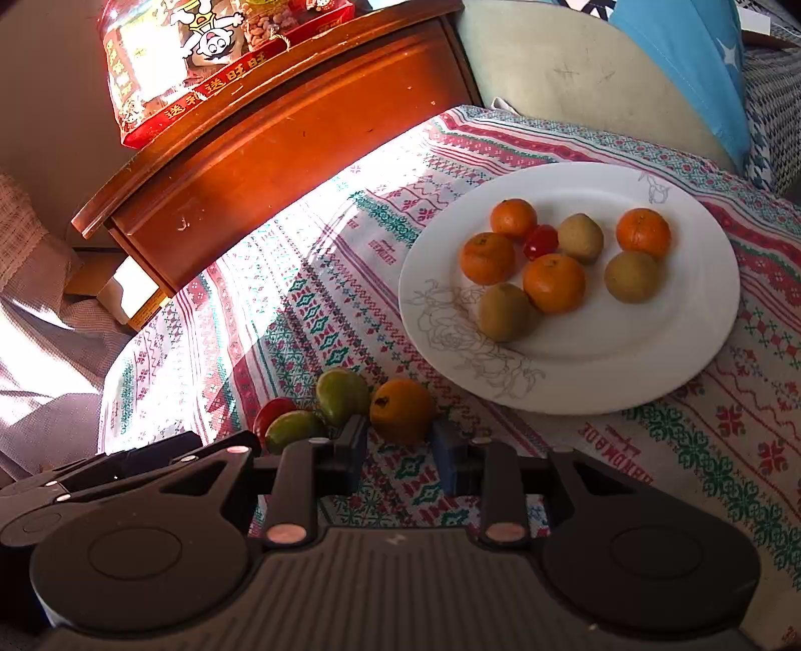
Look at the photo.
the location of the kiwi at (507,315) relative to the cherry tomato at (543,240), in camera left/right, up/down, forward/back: 3.2cm to the left, 4.5cm down and 2.8cm back
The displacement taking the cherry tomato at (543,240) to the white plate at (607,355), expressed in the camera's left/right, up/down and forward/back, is 1.2cm to the right, 6.3cm down and 4.5cm back.
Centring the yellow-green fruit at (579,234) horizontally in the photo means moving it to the left.
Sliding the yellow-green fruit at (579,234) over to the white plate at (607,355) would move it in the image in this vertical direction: down.
